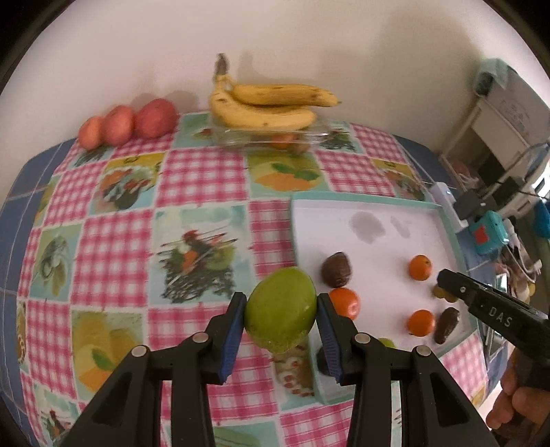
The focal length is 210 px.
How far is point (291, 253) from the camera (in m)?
0.243
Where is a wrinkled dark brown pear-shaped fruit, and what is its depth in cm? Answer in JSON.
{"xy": [337, 269], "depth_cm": 20.5}
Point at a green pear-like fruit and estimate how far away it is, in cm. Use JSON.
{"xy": [281, 306], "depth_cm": 9.4}
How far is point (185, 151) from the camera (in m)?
0.293
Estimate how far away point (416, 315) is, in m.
0.207
